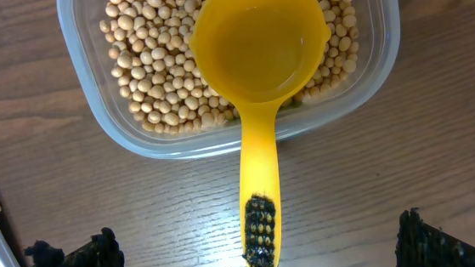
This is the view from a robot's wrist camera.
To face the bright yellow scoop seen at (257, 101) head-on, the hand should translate 0 centimeters right and 4 centimeters up.
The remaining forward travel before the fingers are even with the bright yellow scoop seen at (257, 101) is 7 centimeters.
